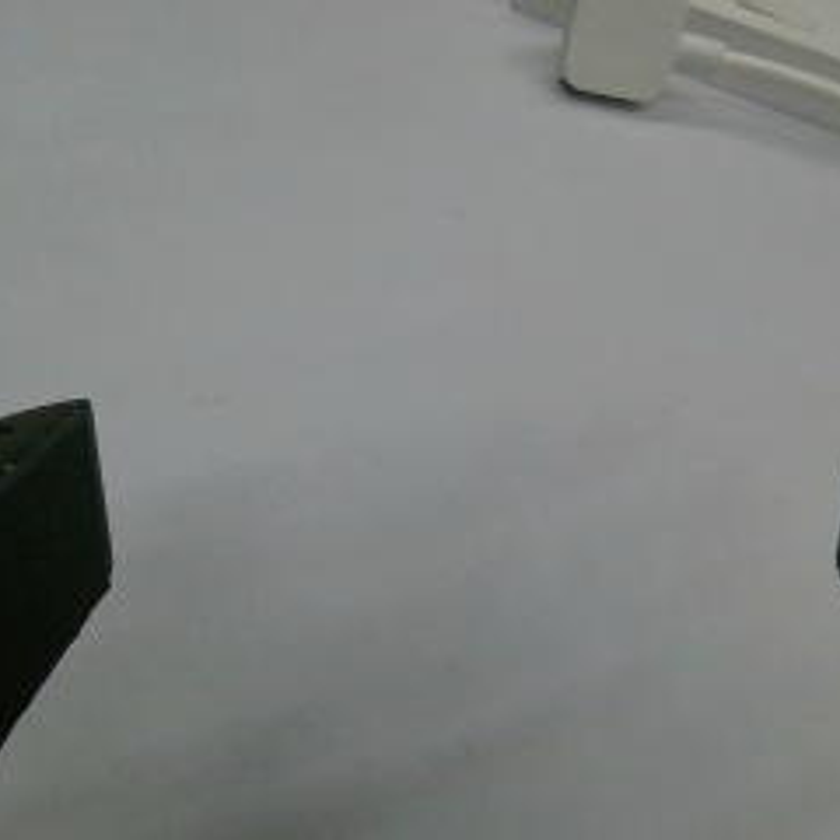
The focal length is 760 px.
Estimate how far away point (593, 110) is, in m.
0.258
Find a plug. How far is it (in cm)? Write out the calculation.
Position in the image: (624, 54)
Endpoints: (565, 52), (673, 52)
Span in pixels = 673 − 565 = 108 px
Actual span ≈ 3.6 cm
Depth = focal length × actual span / span in pixels = 760 × 3.6 / 108 = 25.3 cm
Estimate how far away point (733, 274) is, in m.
0.216
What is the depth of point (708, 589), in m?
0.152
